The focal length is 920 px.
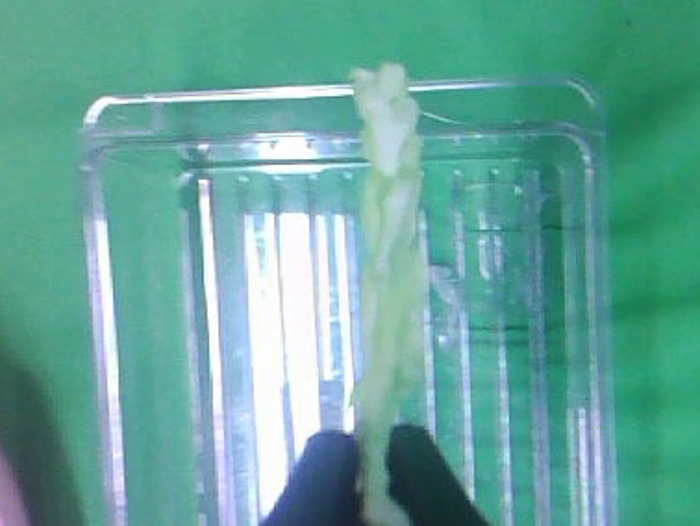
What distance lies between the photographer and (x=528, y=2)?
26.2 centimetres

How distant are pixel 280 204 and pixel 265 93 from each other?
0.039 metres

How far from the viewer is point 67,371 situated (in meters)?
0.299

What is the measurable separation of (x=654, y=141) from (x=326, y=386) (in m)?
0.120

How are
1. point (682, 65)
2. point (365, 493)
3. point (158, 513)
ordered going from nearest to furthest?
1. point (365, 493)
2. point (682, 65)
3. point (158, 513)

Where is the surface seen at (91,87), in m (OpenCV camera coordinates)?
(-0.080, -0.054, 0.289)

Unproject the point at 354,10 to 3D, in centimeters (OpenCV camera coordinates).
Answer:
(0.1, -7.4, 27.2)

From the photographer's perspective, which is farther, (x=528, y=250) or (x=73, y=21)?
(x=73, y=21)

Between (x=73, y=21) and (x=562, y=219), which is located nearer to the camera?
(x=562, y=219)

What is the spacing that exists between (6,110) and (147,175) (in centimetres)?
6.6

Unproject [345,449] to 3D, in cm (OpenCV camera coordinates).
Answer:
(-0.1, 2.2, 11.0)

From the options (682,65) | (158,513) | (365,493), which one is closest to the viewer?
(365,493)

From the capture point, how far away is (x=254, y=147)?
280mm

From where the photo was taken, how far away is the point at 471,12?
0.871 ft

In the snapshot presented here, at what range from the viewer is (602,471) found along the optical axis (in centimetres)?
26.8

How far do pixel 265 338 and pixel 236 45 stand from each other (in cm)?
8.9

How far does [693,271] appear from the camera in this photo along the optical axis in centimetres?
25.9

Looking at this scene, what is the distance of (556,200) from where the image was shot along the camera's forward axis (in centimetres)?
26.5

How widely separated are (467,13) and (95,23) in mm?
114

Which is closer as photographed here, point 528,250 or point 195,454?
point 528,250

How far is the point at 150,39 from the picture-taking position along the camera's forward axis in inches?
11.21

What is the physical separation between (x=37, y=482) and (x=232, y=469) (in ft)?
0.217

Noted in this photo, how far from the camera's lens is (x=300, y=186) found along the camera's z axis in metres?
0.279
